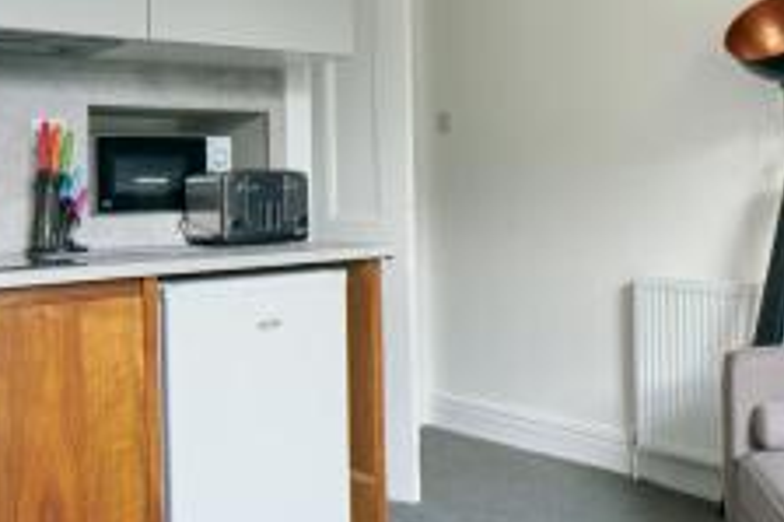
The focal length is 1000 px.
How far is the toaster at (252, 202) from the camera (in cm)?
275.0
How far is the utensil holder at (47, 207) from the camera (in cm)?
251.4
